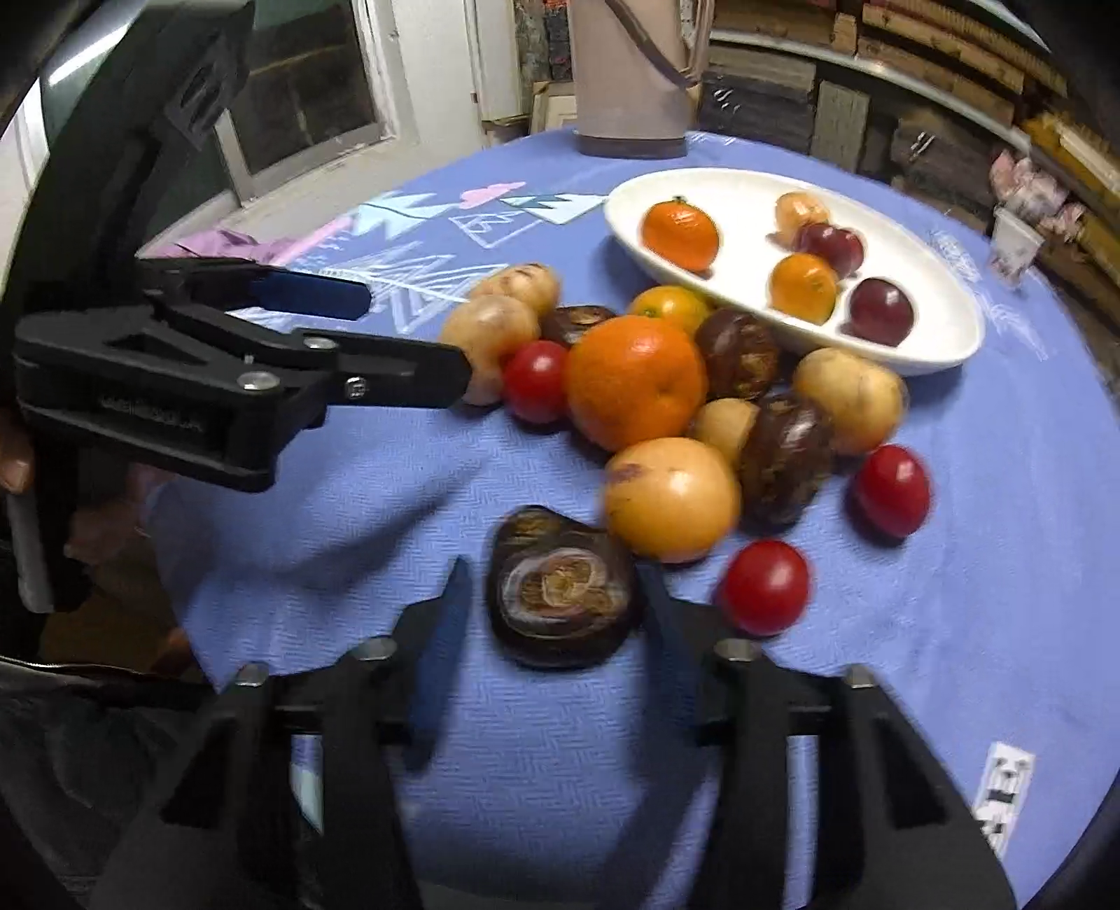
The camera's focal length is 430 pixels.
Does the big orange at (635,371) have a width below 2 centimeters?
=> Nope
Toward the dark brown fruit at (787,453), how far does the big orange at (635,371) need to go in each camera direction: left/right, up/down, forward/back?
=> 4.1 centimeters right, 2.4 centimeters down, 1.5 centimeters back
